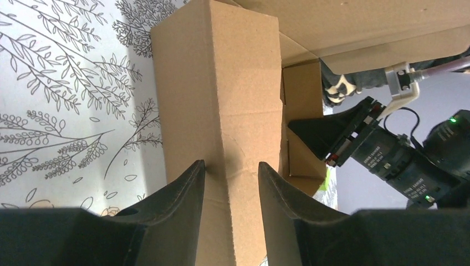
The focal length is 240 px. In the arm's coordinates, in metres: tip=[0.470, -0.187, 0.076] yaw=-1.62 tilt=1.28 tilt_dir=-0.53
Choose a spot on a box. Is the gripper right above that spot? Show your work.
Box: pixel (220, 44)
Going straight down, the gripper lands at: (231, 165)
Offset right in the picture ≈ -0.023 m
Offset up in the picture ≈ 0.069 m
Picture right, in the arm's axes = (cos(yaw), sin(yaw)) = (cos(-1.62), sin(-1.62)) = (-0.049, -0.999)
Picture up, in the arm's axes = (-sin(yaw), cos(yaw)) = (0.999, -0.049)
Move = offset right · picture right + offset up · picture up = -0.023 · (-0.049, -0.999) + 0.069 · (0.999, -0.049) = (0.070, 0.020) m
Goal = tip + move = (0.470, -0.187) + (0.070, 0.020) = (0.540, -0.167) m
Length of the move = √(0.070² + 0.020²) = 0.073 m
Lined up (within 0.02 m)? 0.073 ≥ 0.02, so no
